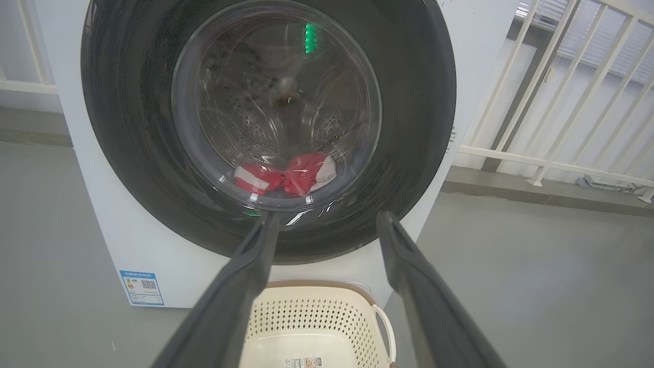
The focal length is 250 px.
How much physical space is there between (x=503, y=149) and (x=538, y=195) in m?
0.337

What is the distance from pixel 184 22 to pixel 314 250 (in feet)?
1.239

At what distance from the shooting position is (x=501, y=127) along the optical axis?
1444 mm

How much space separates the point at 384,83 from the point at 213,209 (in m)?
0.331

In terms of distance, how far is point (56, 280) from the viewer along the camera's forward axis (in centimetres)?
58.7

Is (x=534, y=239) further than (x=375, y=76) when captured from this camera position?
Yes

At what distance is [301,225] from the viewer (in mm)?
450

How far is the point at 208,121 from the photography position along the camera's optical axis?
415mm

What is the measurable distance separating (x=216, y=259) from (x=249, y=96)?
32.0 cm

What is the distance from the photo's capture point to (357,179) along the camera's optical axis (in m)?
0.423

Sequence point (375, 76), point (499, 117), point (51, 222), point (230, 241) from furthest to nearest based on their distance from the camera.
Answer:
point (499, 117), point (51, 222), point (230, 241), point (375, 76)

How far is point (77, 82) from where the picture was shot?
12.20 inches

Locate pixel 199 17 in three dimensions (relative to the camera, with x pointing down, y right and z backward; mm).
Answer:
(-217, -154, -288)

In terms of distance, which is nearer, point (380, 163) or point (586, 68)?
point (380, 163)

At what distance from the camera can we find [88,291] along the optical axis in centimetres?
58.2

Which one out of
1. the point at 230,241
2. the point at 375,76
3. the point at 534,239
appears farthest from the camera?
the point at 534,239

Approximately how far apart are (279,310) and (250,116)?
418mm

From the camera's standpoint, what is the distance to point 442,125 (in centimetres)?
34.0

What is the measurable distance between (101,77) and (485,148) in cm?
174.9

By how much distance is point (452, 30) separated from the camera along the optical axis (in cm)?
32.7

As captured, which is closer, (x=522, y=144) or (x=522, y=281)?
(x=522, y=281)

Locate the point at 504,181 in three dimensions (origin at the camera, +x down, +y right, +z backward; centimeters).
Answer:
(-9.8, 110.3, -152.9)

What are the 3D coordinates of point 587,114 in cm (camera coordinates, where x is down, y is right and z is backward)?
(-46.6, 145.2, -131.1)
